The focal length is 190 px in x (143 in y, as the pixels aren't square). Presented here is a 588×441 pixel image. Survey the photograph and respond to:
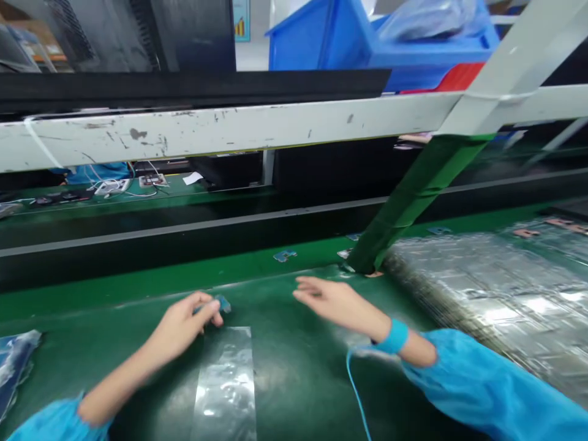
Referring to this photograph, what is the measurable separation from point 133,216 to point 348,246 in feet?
4.385

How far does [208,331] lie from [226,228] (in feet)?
2.296

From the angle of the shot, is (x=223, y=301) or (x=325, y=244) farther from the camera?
(x=325, y=244)

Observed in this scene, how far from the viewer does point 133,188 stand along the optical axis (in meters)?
0.823

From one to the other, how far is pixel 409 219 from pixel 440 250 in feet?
0.810

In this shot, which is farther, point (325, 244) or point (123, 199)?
point (123, 199)

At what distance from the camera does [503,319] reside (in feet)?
1.462

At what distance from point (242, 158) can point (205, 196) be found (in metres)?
0.302

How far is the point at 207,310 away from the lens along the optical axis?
28.8 centimetres

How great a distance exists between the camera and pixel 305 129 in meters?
0.239

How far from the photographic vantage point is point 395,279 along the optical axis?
22.47 inches

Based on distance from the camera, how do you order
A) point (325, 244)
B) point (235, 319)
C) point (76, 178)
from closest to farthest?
point (235, 319)
point (325, 244)
point (76, 178)

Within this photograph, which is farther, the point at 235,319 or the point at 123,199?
the point at 123,199

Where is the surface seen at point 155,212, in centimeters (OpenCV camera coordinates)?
(-88.4, -7.5, 106.7)

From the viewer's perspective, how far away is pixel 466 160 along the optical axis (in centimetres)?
34.6

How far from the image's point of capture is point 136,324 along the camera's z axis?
335mm

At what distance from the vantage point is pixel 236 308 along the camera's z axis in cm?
41.8

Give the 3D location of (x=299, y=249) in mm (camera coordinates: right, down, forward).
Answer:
(10, 117, 625)

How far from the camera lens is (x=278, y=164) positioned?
0.932 m

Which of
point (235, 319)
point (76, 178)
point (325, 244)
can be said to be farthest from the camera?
point (76, 178)

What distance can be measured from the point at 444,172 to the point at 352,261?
311 millimetres

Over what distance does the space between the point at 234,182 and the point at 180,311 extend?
0.794 meters

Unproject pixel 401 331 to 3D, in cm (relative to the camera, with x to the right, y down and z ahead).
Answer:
(13.5, 19.7, 31.1)
